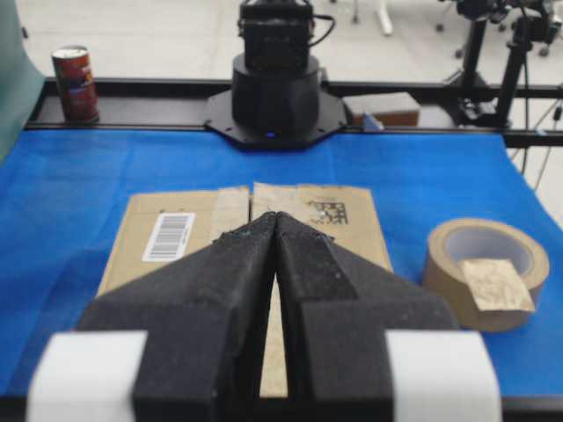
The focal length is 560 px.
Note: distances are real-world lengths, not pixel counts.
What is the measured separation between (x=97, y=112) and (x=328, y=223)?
58.3 cm

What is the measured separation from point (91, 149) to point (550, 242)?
59.0cm

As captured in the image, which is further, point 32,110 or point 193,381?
point 32,110

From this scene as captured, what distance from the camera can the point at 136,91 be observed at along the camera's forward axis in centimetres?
99.6

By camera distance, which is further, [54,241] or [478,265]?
[54,241]

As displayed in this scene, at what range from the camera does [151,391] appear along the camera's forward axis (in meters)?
0.061

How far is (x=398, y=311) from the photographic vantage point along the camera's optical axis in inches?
2.80

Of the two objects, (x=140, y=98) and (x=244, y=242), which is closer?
(x=244, y=242)

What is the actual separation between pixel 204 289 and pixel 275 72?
71.6cm

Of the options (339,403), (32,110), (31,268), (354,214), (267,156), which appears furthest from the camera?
(32,110)

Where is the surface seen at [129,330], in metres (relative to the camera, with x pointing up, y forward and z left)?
(-0.015, 0.068, 0.017)

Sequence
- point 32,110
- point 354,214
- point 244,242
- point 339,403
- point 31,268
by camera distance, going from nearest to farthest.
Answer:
point 339,403 < point 244,242 < point 354,214 < point 31,268 < point 32,110

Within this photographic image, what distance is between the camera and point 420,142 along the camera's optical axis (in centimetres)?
80.1

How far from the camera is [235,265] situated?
0.095 meters

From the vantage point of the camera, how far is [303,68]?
775 millimetres

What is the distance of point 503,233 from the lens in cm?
53.1

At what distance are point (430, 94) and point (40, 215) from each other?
0.692 meters

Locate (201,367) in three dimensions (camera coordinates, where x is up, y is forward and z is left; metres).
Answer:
(-0.018, 0.063, 0.008)

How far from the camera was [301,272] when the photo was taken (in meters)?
0.091

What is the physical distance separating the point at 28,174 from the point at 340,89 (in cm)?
55.1

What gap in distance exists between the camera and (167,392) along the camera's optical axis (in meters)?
0.061

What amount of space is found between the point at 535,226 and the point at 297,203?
0.316 meters

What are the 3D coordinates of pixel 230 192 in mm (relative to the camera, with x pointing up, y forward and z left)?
(12, 488, 36)
